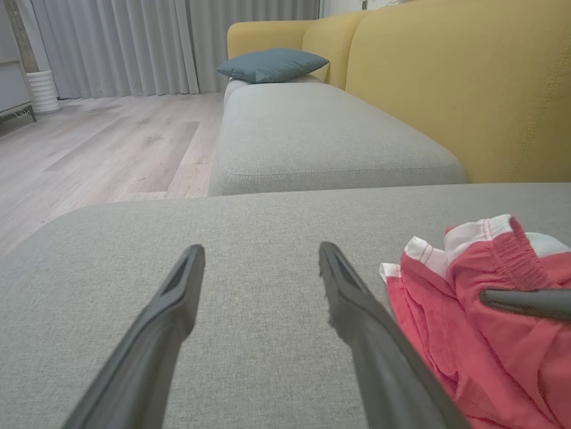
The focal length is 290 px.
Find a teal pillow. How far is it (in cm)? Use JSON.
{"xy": [280, 64], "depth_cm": 153.3}
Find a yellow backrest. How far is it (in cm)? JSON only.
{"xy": [507, 76], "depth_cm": 54.6}
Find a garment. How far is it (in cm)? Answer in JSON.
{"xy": [531, 373], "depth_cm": 15.1}
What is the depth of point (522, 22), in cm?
51.4
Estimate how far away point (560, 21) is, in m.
0.454
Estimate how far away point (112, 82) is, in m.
3.361
